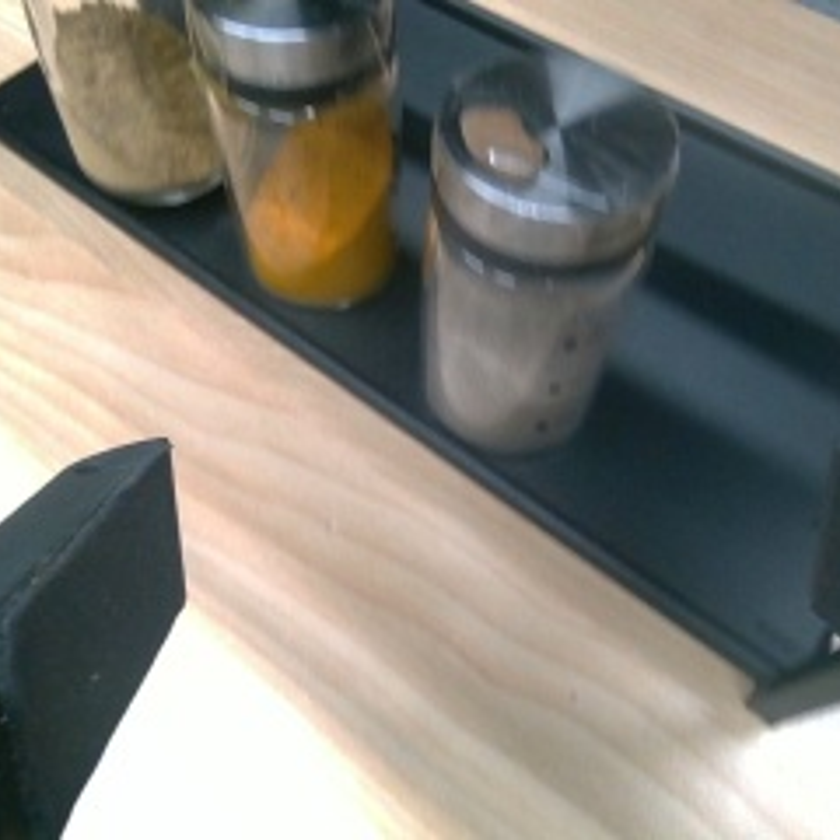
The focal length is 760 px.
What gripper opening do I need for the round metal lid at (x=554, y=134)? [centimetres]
Around 5.6 centimetres across.
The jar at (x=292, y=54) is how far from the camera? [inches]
Depth: 7.7 inches.
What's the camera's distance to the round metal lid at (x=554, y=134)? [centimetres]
I'd say 18.1 centimetres.
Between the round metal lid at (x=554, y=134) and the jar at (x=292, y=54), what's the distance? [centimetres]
roughly 7.2 centimetres
